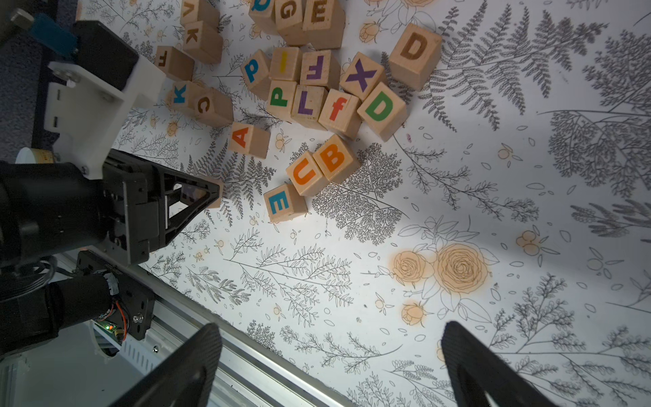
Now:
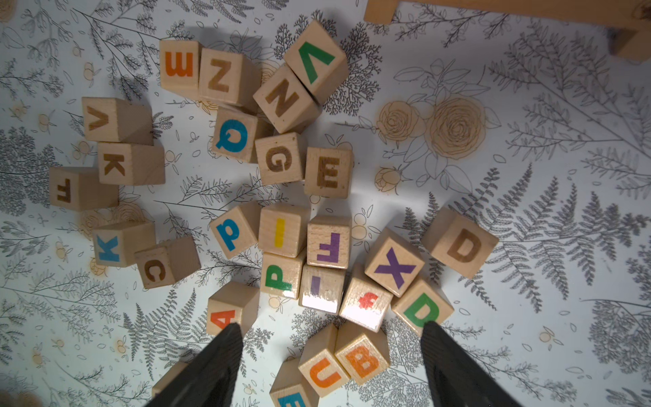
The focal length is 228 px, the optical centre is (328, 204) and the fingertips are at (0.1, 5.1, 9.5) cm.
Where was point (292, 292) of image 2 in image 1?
[287, 107]
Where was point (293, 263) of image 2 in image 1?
[290, 84]
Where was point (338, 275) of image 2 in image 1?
[320, 87]
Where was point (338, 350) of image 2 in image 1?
[315, 151]
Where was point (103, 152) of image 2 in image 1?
[187, 29]
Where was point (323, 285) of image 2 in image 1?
[309, 97]
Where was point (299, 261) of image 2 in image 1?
[294, 82]
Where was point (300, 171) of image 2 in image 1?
[301, 15]
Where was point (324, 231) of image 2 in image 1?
[313, 55]
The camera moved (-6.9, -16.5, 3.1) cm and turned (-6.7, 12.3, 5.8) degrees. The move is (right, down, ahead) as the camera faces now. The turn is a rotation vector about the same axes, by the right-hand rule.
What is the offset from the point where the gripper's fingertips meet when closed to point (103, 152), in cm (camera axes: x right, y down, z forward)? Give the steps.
Same point in image 1: (187, 29)
Lens distortion: small, but non-square pixels can throw off triangulation
Estimated depth ≈ 17.2 cm
Right of the camera ≈ -17.1 cm
Down from the camera ≈ -3.7 cm
Offset = (right, down, depth) - fingertips = (-17.1, -3.7, 17.2) - (0.1, 5.1, 9.5) = (-17.2, -8.8, 7.7) cm
Between the fingers? no
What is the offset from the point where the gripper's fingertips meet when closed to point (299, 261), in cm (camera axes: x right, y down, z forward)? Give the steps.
Same point in image 1: (294, 82)
Lens distortion: small
With the camera's turn undone = (294, 82) rotated by (6.7, -12.3, -5.8) degrees = (221, 43)
Disparity in y = 43 - 261 = -218 px
Pixels from centre = 43 - 204 = -161 px
Depth = (focal length * move down - pixels from centre * move ahead) / disparity = (228 * (-16.5) - (-161) * 3.1) / (-218) = (-3762 - (-499.1)) / (-218) = -3262.9 / (-218) = 15.0 cm
Right of the camera ≈ -1.9 cm
Down from the camera ≈ 3.5 cm
Offset = (right, down, depth) - fingertips = (-1.9, 3.5, 15.0) - (0.1, 5.1, 9.5) = (-2.0, -1.6, 5.5) cm
Between the fingers? no
